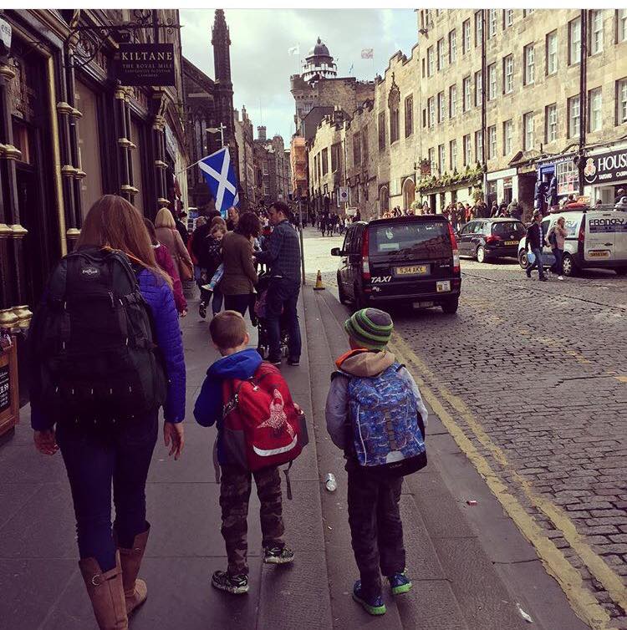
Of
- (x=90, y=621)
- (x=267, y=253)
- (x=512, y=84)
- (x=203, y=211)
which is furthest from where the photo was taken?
(x=203, y=211)

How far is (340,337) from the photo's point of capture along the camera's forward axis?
10.8m

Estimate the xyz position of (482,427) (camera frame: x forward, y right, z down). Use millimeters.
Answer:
(6047, 1457, 968)

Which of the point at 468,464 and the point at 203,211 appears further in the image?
the point at 203,211

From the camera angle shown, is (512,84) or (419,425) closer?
(419,425)

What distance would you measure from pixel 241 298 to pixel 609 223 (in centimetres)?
1288

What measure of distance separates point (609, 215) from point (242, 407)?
17262 mm

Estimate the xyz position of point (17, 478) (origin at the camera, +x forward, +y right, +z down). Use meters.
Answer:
(4.60, -1.94, 1.07)

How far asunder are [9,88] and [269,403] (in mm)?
4960

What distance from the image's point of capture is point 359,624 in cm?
303

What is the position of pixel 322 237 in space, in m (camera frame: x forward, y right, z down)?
(54.38, 0.68, -5.98)

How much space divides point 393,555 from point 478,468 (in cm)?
204

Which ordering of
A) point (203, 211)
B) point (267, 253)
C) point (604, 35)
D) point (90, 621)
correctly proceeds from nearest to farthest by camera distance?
point (90, 621), point (267, 253), point (604, 35), point (203, 211)

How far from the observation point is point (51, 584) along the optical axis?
3242mm

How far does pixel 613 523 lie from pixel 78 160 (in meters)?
7.18

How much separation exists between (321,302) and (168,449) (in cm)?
1035

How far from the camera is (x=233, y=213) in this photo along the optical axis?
12.6 m

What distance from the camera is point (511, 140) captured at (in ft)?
121

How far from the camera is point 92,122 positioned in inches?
409

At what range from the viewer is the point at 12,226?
6.50 m

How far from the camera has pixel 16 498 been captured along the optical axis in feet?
13.9

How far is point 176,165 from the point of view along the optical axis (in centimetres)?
2859

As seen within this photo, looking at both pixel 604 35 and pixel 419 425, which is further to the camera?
pixel 604 35
